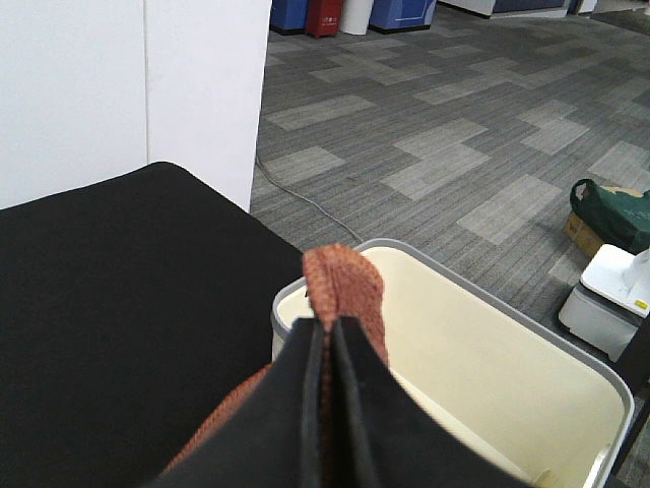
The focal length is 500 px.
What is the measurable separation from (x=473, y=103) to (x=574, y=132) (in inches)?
30.68

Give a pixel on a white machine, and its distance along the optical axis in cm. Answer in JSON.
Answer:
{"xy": [604, 286], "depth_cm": 185.2}

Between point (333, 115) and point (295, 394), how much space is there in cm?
345.2

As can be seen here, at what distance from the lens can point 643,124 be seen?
4235 millimetres

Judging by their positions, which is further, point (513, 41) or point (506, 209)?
point (513, 41)

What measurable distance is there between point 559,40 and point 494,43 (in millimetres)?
1216

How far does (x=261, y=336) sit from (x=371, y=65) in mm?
4060

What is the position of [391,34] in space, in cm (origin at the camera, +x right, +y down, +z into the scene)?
(75.5, -207.3, 557.1)

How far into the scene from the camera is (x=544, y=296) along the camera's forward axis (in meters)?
2.14

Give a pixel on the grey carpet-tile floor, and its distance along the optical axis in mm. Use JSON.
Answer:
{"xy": [457, 133], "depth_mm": 3483}

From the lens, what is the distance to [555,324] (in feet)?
6.55

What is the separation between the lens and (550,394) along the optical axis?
0.61m

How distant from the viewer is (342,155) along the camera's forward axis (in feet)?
9.71

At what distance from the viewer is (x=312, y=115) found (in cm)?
339.3

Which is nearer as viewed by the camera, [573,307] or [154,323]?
[154,323]

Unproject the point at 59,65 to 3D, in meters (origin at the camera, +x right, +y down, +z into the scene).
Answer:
(-0.485, -0.287, 0.931)

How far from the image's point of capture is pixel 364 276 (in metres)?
0.14

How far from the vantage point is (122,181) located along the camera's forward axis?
109.8cm

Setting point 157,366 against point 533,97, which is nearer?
point 157,366
